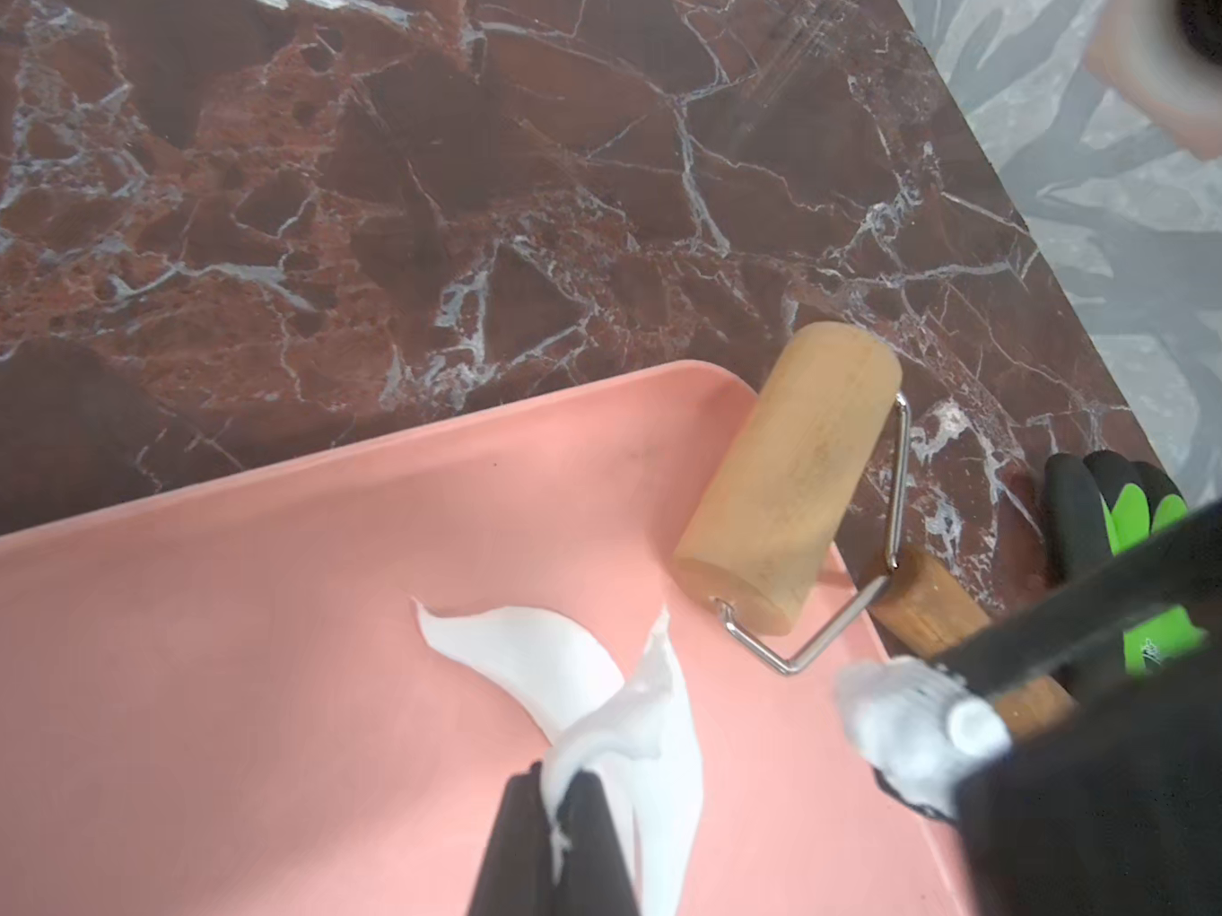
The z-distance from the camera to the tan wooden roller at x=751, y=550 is 171mm.
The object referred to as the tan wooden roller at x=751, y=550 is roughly 96mm long.
